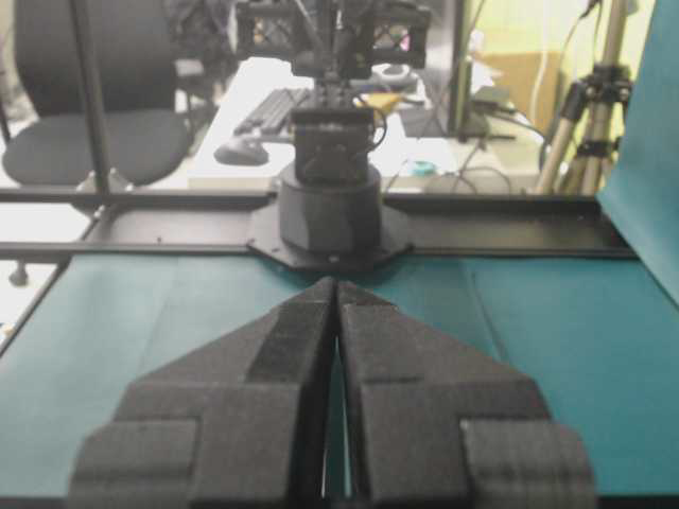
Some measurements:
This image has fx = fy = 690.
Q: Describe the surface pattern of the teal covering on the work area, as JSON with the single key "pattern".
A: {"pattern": "plain"}
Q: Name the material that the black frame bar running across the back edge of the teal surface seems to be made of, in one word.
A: Metal
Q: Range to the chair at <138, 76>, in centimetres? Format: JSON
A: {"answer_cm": 184.3}
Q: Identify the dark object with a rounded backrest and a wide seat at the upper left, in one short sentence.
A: It is a black office chair.
